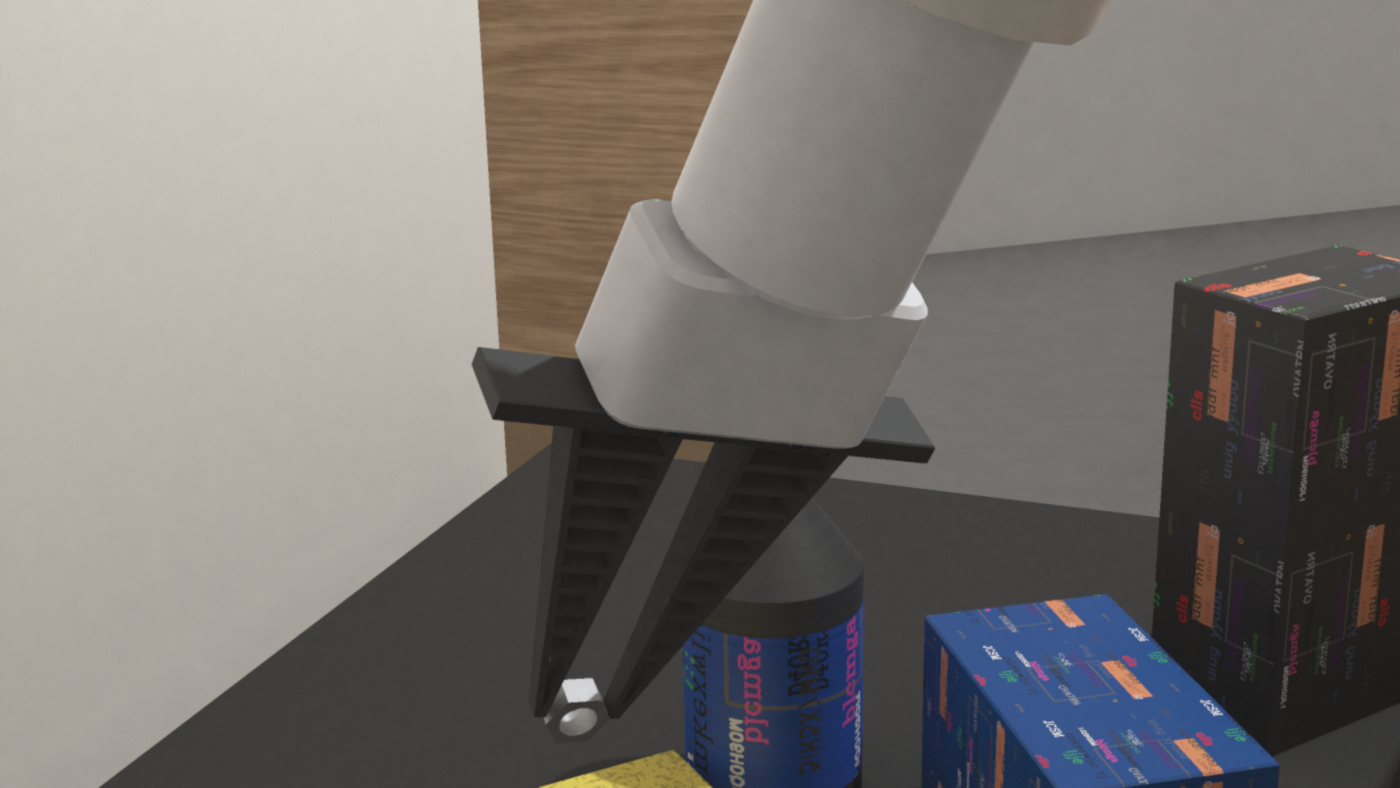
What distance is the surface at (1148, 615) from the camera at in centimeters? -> 81.2 cm
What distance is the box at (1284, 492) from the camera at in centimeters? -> 65.9 cm
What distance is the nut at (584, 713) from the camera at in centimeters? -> 49.8 cm
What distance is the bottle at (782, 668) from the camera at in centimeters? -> 62.5 cm
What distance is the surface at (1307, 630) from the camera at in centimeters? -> 68.5 cm
